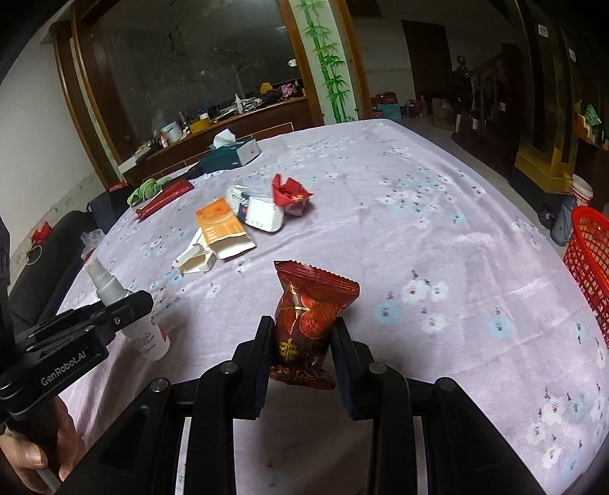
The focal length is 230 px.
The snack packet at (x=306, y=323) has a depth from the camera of 4.2 inches.
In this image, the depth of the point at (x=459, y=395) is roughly 2.1 inches.
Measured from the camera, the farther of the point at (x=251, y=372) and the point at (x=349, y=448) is the point at (x=349, y=448).
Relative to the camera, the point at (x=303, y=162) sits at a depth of 17.5 inches.
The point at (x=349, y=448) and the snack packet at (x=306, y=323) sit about 3.4 inches from each other.
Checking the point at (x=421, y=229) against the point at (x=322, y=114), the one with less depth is the point at (x=421, y=229).
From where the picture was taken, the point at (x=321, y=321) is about 4.3 inches away.
